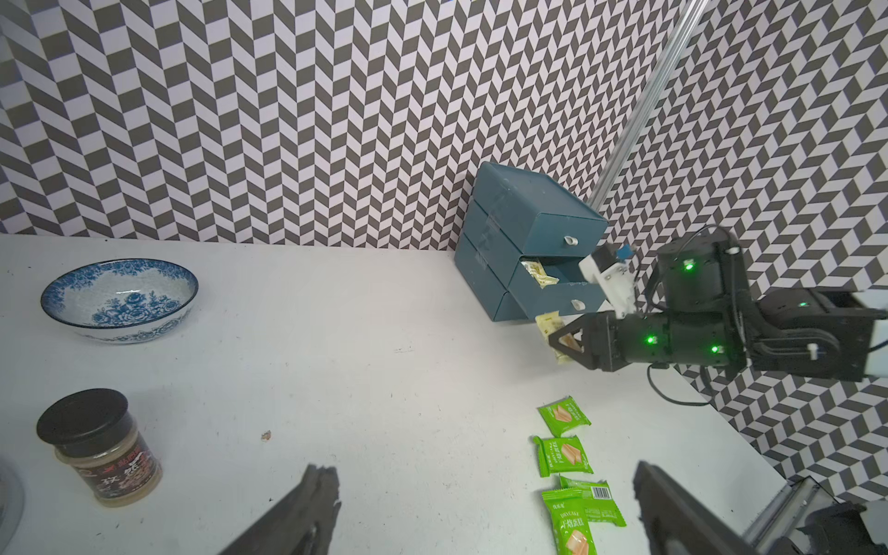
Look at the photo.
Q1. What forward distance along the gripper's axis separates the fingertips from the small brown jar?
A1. 4.1 inches

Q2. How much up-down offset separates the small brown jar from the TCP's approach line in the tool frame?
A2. down: 5.9 inches

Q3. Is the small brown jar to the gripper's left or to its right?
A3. left

